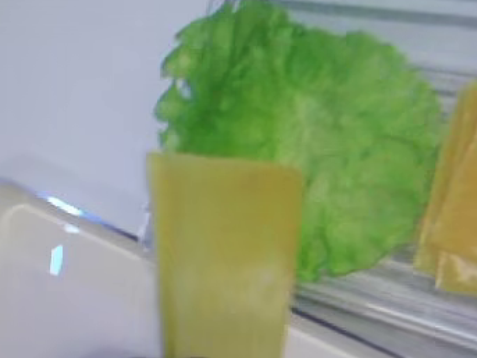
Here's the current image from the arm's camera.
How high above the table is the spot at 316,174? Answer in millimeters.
36

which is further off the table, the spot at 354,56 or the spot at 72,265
spot at 354,56

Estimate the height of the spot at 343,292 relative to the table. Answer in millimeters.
23

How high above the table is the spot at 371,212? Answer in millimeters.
32

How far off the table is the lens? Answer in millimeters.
331

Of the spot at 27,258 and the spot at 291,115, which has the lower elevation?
spot at 27,258

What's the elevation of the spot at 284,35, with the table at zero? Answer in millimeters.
47

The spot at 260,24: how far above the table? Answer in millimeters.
59

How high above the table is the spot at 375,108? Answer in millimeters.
33

